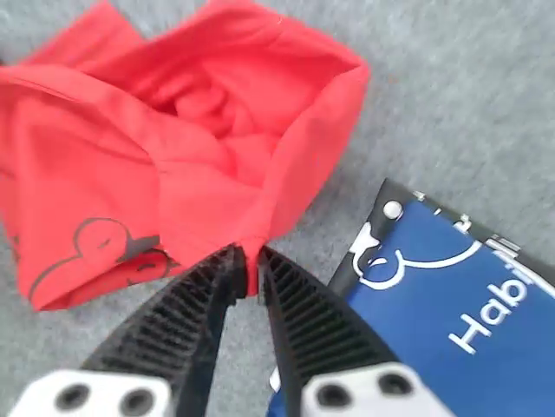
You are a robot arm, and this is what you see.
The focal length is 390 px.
From the lens, the point at (131,238) is about 21.1 cm away.
Measured from the camera, the point at (357,209) is 25.9 cm away.
The camera sees the point at (110,71) at a depth of 20.6 cm.
The estimated depth of the point at (107,306) from the camera is 24.7 cm.
